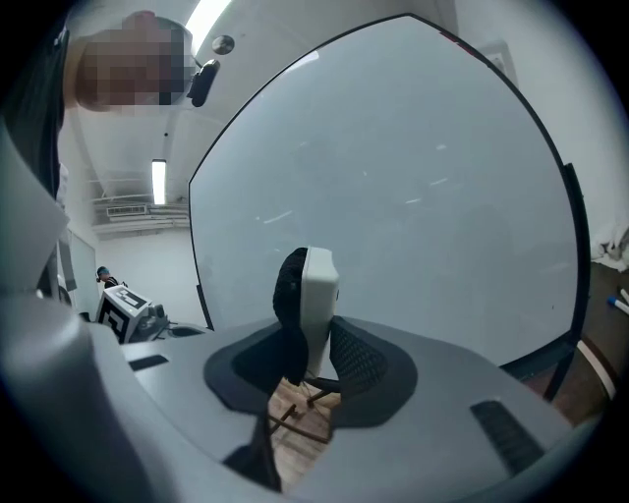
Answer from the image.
farther from camera: the spot at (x=185, y=232) than the whiteboard near (x=413, y=177)? Answer: Yes.
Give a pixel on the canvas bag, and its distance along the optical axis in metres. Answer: Not in view.
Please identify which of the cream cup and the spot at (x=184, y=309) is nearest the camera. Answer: No cream cup in view.
At which pixel can you see the eraser, and how far away, in metres? Answer: (x=313, y=294), 0.083 m
